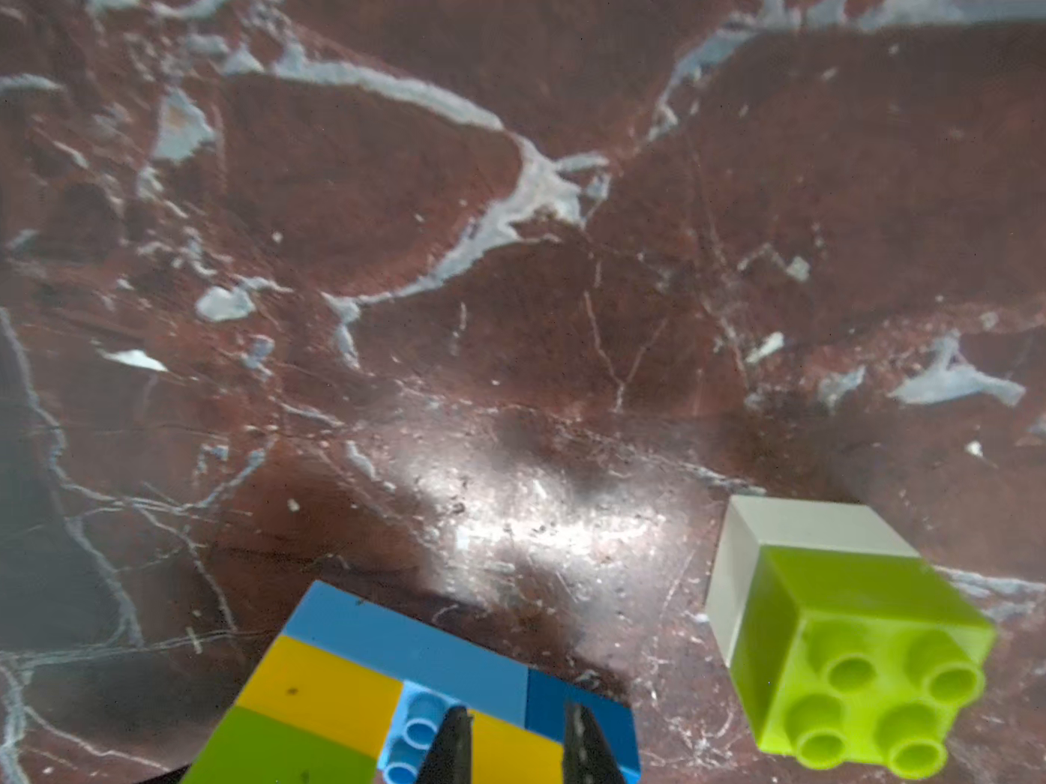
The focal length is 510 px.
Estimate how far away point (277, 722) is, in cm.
11.1
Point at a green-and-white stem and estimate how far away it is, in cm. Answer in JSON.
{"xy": [843, 638], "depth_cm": 8.4}
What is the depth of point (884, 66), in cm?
8.8
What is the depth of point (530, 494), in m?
0.124
